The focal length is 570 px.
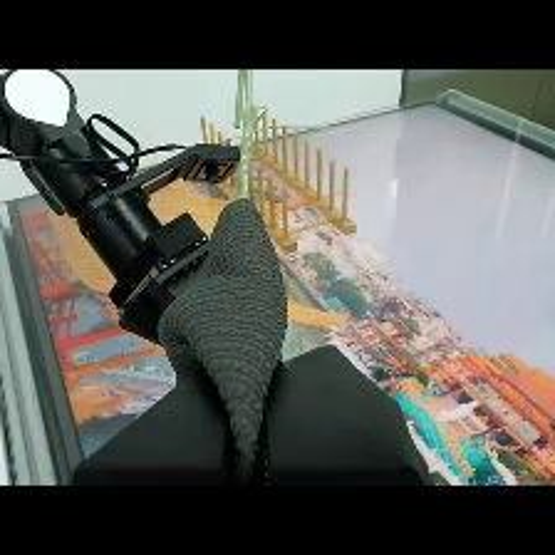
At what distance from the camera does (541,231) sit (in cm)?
91.9

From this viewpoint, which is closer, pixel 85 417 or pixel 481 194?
pixel 85 417

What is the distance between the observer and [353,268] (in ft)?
2.849

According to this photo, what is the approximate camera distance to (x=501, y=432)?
0.589m

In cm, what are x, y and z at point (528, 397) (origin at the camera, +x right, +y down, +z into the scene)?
(31.6, 9.9, 62.6)

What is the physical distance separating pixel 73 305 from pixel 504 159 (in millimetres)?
900

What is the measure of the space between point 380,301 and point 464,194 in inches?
15.31

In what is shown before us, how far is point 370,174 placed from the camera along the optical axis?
114.9 cm

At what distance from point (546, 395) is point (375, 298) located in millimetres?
252

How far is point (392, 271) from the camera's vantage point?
2.805 feet

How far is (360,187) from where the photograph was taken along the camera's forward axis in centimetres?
110.5

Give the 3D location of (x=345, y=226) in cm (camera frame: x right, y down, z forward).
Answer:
(18.0, -13.9, 97.4)

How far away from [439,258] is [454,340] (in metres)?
0.205

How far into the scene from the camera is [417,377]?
0.665 metres

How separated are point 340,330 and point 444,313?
5.74 inches

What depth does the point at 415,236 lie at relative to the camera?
3.080ft

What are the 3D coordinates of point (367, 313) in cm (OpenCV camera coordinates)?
(17.3, 0.7, 77.4)

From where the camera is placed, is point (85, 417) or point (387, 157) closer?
point (85, 417)

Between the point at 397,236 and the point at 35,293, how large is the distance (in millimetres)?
585

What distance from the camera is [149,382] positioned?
2.258ft
